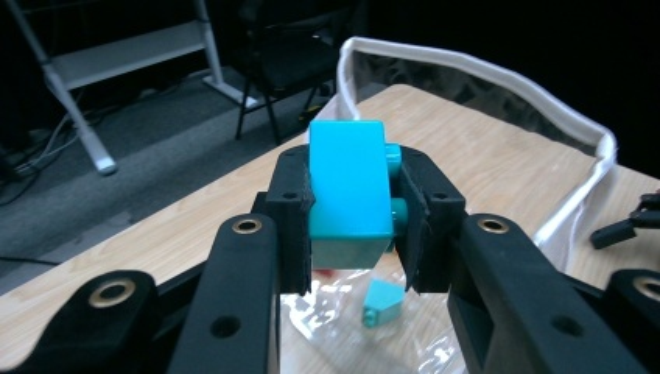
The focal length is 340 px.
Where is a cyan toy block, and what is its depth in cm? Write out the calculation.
Location: (347, 183)
Edge pixels: (354, 120), (354, 267)
Size in pixels = 267 − 120 = 147 px
Physical size ≈ 4.8 cm
Distance from the camera = focal length × physical size ÷ size in pixels = 340 × 4.8 ÷ 147 = 11.1 cm
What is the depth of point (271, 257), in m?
0.067
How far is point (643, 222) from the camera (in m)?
0.335
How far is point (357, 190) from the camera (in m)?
0.101
